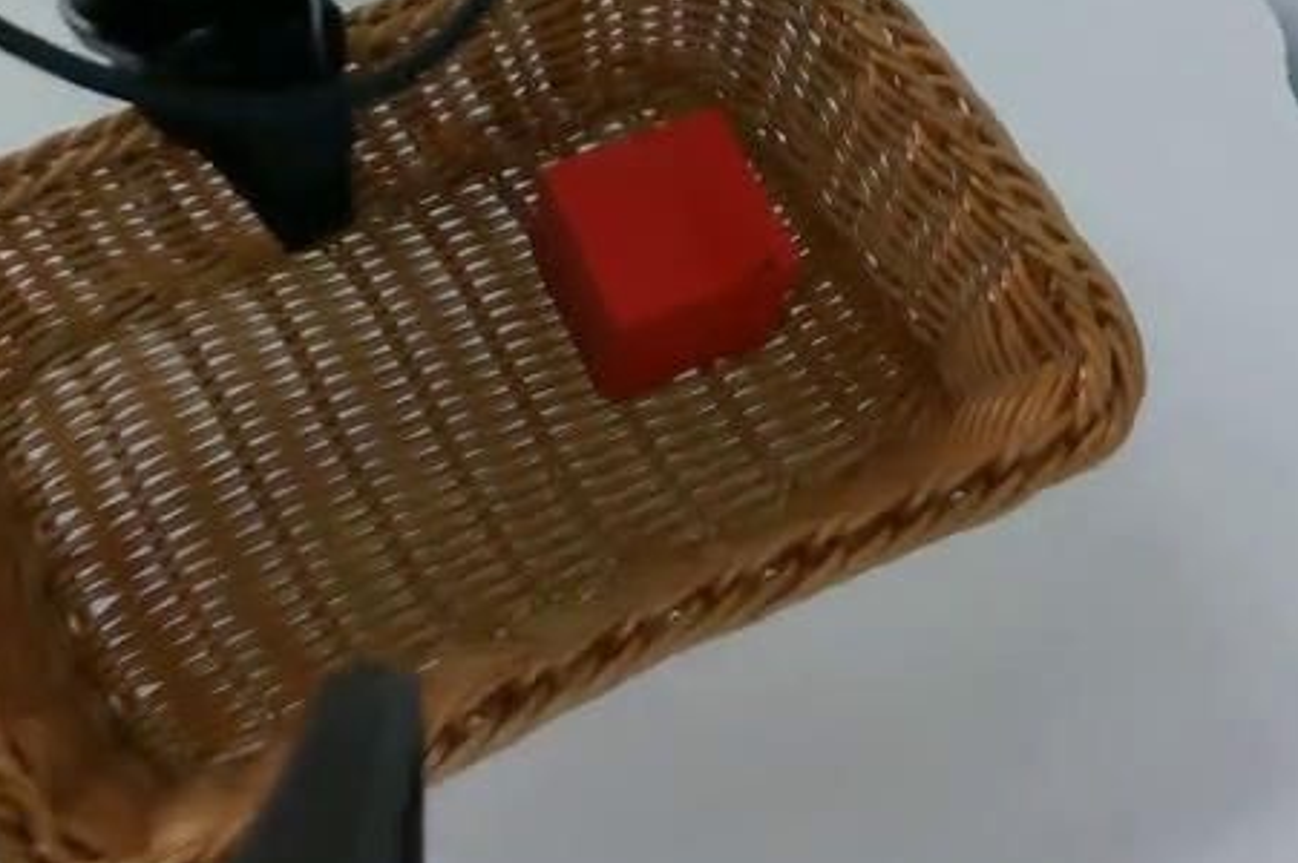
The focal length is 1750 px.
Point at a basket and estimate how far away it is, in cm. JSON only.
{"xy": [1077, 323], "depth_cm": 46.3}
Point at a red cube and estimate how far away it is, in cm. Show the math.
Location: (666, 248)
Edges: (621, 140), (712, 361)
Size in the image = sqrt((712 - 621)^2 + (361 - 140)^2) = 239 px
True size ≈ 7.6 cm
Distance from the camera = focal length * true size / size in the image = 1750 * 7.6 / 239 = 55.6 cm
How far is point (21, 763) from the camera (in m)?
0.407
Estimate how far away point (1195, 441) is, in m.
0.578
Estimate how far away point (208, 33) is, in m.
0.416
